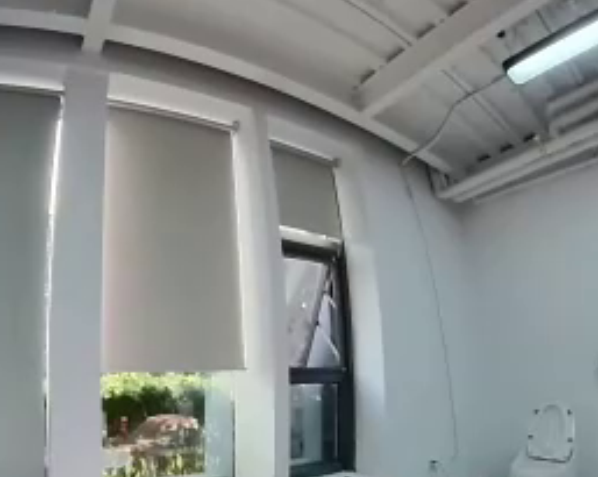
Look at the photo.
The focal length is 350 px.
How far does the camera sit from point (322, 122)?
Around 2.51 m
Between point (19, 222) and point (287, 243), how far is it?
Around 1.55 m
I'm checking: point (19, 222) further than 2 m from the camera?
No
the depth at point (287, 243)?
Around 2.31 m
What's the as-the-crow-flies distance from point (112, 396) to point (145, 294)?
Around 0.55 m
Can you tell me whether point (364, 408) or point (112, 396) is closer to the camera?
Point (112, 396)
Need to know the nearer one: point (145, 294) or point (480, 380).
Point (145, 294)
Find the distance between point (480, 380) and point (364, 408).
Around 1.51 m
